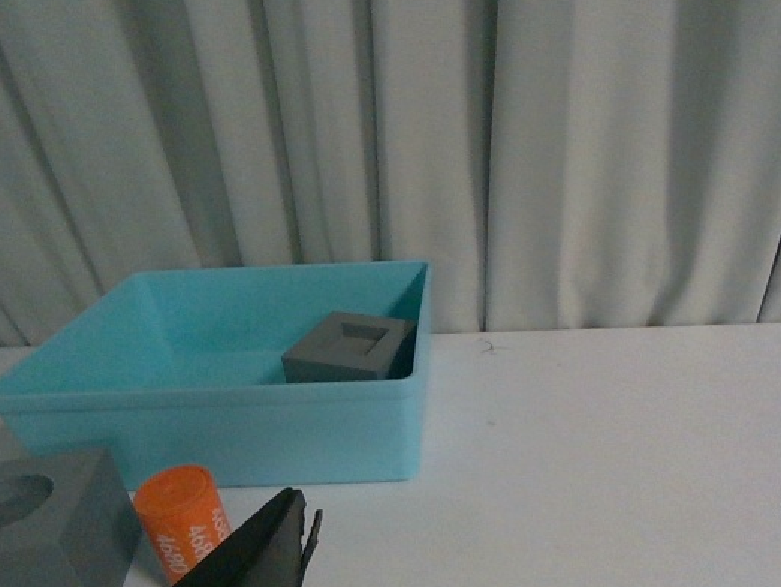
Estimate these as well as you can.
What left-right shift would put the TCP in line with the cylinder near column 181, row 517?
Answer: 18.3 centimetres to the left
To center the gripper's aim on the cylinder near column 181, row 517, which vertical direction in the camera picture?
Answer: Down
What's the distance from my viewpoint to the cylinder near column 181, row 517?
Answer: Around 35.3 centimetres
